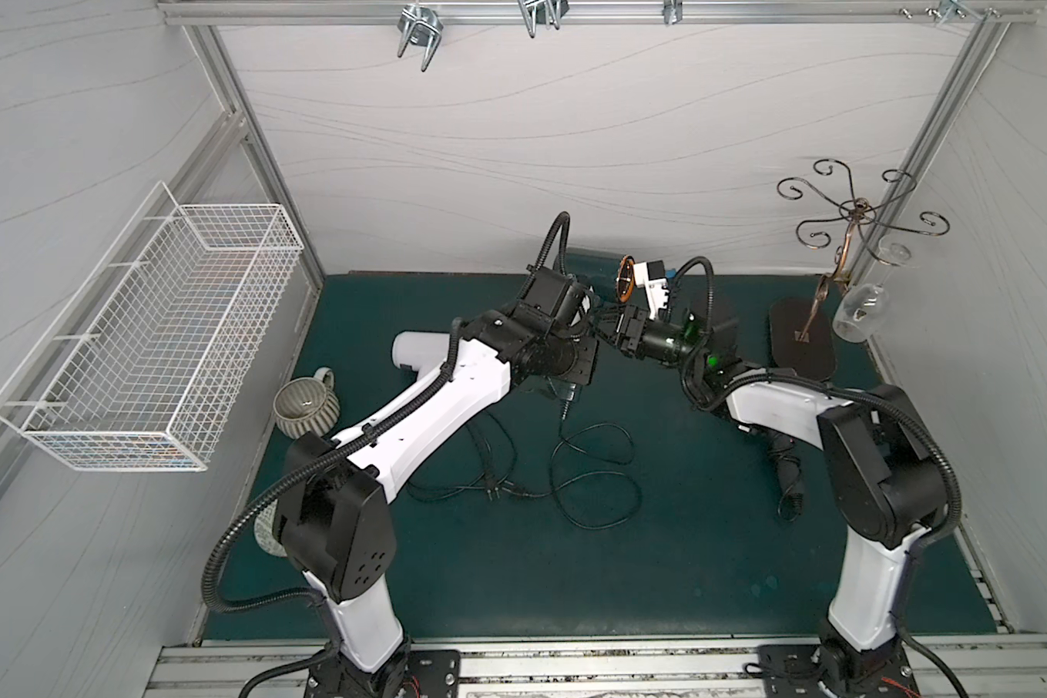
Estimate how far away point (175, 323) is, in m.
0.74
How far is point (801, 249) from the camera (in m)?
0.85
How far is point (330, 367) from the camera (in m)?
1.03
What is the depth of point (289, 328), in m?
1.17
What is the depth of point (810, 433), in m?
0.59
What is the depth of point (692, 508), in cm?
90.8
